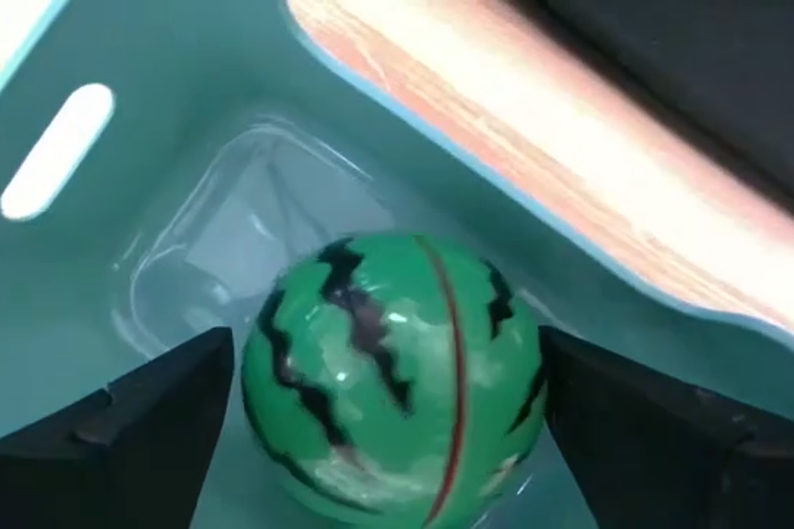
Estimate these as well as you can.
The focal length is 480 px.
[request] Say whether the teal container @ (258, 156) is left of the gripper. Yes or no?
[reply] yes
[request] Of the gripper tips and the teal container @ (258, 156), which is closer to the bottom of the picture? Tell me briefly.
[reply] The gripper tips are nearer the bottom of the picture than the teal container @ (258, 156).
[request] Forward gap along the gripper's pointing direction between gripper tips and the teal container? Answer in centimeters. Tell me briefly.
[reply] Roughly 4.4 centimeters ahead of the tips.
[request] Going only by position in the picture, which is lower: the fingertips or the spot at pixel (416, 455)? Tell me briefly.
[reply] The spot at pixel (416, 455) is lower in the picture.
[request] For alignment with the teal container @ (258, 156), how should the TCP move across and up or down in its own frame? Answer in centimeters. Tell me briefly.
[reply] The gripper should go 3.5 centimeters left and 3.9 centimeters up.
